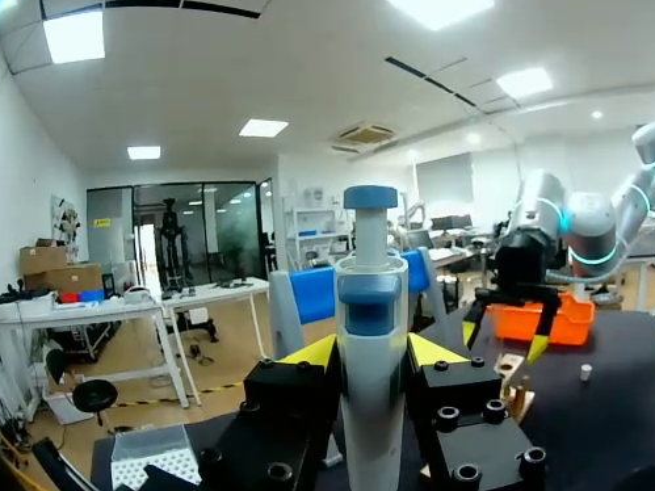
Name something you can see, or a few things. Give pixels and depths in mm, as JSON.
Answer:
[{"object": "pipette", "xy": [370, 352], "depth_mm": 82}]

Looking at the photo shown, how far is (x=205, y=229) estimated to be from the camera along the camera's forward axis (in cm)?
556.3

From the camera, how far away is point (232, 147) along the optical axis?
176.53 inches

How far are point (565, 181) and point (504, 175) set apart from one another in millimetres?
1289

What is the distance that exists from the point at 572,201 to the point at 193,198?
20.185 ft

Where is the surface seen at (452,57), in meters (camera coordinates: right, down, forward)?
(1.121, -1.802, 2.006)

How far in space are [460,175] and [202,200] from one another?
5.56m

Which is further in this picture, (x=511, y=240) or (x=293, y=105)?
(x=293, y=105)

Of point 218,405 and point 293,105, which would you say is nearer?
point 218,405

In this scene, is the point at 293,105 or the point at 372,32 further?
the point at 293,105

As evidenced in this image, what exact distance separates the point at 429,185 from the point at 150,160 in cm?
604.6

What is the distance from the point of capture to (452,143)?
4625 mm

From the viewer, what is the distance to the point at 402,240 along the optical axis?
9.715 ft

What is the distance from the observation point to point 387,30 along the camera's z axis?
1704 millimetres

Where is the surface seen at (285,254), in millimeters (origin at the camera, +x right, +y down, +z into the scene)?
(-799, 165, 5261)

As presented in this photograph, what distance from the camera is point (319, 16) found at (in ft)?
5.03

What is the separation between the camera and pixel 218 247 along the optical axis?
571.0 centimetres

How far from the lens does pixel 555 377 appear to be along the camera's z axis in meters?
0.36
